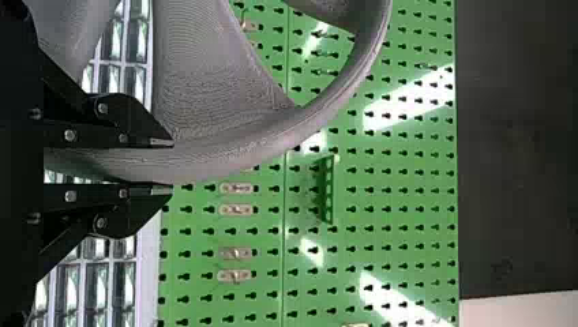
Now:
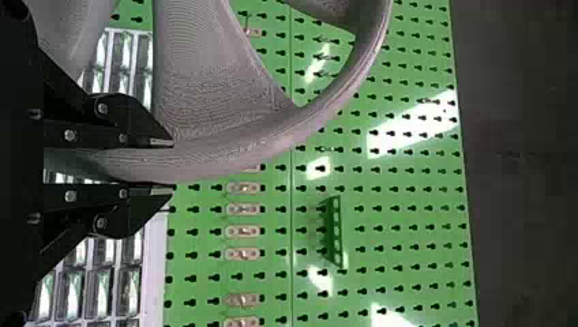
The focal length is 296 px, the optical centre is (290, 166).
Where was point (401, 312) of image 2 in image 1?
[387, 270]
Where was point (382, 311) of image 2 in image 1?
[369, 268]
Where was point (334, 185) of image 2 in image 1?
[328, 147]
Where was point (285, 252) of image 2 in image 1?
[278, 210]
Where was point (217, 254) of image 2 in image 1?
[211, 209]
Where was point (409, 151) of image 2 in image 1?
[404, 116]
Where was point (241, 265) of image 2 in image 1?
[235, 220]
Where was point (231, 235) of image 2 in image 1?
[225, 191]
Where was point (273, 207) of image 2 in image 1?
[267, 166]
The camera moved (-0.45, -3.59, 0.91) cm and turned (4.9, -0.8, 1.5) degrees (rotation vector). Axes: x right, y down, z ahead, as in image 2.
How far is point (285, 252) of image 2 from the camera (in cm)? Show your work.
Match in image 1: (278, 210)
Lens distortion: small
With the camera's turn undone = (278, 210) rotated by (-4.9, 0.8, -1.5) degrees = (283, 236)
Parallax in y = 236 - 252 = -16 px
Pixels from centre = 236 - 166 = 70 px
Depth = (focal length * move down - pixels from centre * move ahead) / parallax = (296 * (-3.59) - 70 * 0.91) / (-16) = (-1062.64 - 63.7) / (-16) = -1126.34 / (-16) = 70.4 cm
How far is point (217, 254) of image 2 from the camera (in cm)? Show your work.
Match in image 1: (211, 209)
Lens distortion: small
With the camera's turn undone = (211, 209) rotated by (-4.9, 0.8, -1.5) degrees = (216, 237)
Parallax in y = 237 - 254 = -17 px
Pixels from centre = 237 - 166 = 71 px
Depth = (focal length * move down - pixels from centre * move ahead) / parallax = (296 * (-3.59) - 71 * 0.91) / (-17) = (-1062.64 - 64.61) / (-17) = -1127.25 / (-17) = 66.3 cm
